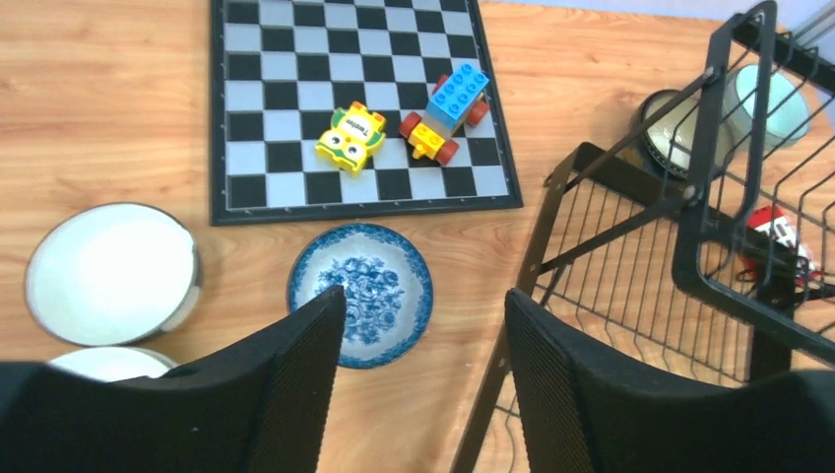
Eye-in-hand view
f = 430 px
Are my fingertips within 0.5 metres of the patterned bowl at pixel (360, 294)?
Yes.

